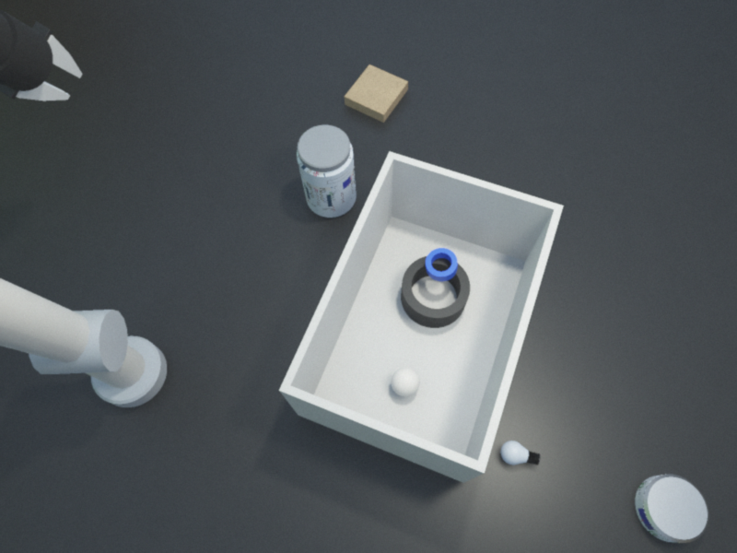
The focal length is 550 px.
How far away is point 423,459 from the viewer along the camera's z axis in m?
0.730

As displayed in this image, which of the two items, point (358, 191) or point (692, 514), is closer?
point (692, 514)

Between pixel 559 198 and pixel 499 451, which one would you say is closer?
pixel 499 451

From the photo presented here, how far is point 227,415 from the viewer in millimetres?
832

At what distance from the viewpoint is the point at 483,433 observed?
0.678 metres

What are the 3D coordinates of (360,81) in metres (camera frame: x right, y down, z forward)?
(-0.015, -0.375, 1.062)

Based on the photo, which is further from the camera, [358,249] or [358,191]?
[358,191]

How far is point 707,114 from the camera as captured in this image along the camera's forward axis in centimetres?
104.2

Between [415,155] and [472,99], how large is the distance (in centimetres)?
17.3

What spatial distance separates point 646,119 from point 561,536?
758 mm

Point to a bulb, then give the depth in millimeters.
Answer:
(518,453), 771 millimeters

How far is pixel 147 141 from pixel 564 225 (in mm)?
778

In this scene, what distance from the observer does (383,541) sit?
29.85 inches

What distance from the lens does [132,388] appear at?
0.816 m

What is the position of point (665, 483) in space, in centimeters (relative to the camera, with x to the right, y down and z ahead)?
(40.3, 28.0, 74.9)

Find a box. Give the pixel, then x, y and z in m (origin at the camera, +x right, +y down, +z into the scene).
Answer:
(376, 93), at (0.015, -0.348, 1.049)

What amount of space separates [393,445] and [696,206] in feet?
2.236

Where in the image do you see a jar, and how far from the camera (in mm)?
(327, 170), 841 mm

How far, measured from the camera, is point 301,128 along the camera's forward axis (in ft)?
3.440

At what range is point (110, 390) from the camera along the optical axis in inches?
32.12
